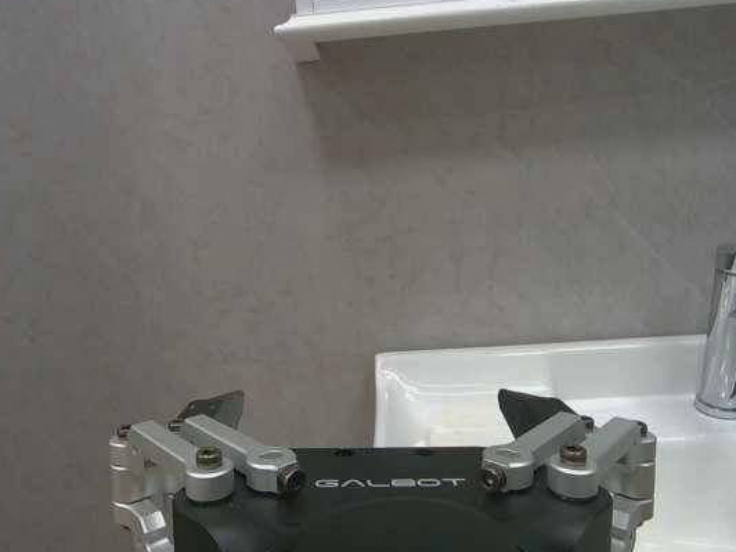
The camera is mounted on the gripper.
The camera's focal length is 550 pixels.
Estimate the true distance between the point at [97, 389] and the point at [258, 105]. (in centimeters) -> 43.9 centimeters
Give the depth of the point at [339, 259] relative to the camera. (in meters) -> 0.687 meters
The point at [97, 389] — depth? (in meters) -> 0.727 meters
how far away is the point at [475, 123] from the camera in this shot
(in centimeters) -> 65.0 centimeters
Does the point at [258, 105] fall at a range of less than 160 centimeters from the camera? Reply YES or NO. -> YES
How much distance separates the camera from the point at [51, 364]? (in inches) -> 28.4 inches
